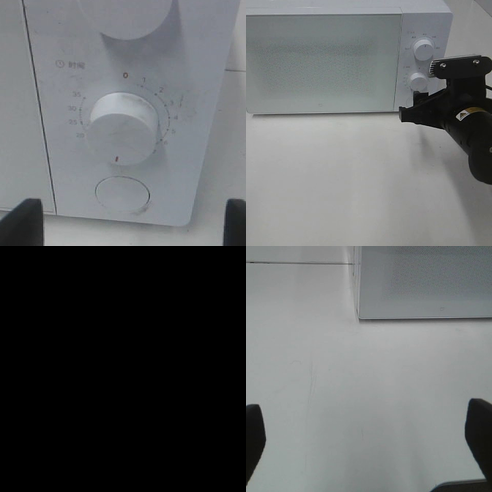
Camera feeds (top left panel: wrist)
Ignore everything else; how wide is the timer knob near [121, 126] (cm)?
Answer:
Something like 3.4 centimeters.
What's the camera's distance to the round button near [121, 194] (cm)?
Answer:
About 23.8 centimeters.
